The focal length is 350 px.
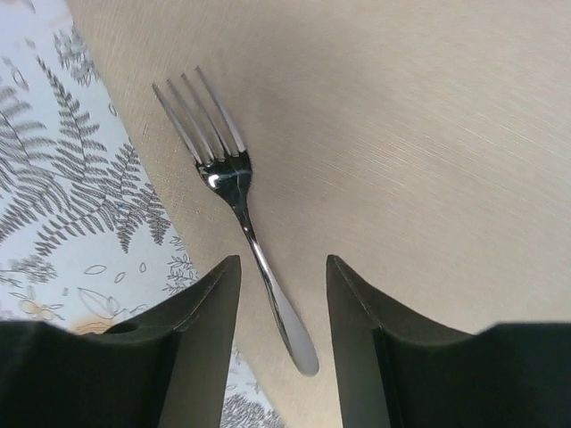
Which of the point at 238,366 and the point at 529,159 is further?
the point at 238,366

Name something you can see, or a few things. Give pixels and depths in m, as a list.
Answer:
- silver fork [241,214]: 0.178 m

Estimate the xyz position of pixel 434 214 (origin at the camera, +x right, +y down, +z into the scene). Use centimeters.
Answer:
(7.9, -0.2, 18.5)

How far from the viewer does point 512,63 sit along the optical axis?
155 mm

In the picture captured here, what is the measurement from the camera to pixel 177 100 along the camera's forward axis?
0.153 meters

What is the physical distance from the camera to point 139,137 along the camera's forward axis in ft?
0.511

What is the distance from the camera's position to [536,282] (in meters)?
0.209

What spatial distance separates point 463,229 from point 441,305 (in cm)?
5.2

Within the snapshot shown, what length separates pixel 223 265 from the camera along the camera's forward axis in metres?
0.128

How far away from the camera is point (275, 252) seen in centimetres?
19.1

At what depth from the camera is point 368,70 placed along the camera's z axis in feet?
0.504

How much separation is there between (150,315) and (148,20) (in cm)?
12.2

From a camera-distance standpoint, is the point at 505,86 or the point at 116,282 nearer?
the point at 505,86

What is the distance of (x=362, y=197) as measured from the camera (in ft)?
0.588

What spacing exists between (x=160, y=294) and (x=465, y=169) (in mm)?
178

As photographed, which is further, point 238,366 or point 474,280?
point 238,366

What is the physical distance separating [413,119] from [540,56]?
6.0 cm

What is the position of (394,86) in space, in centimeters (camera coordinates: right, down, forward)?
(4.9, -5.9, 15.7)
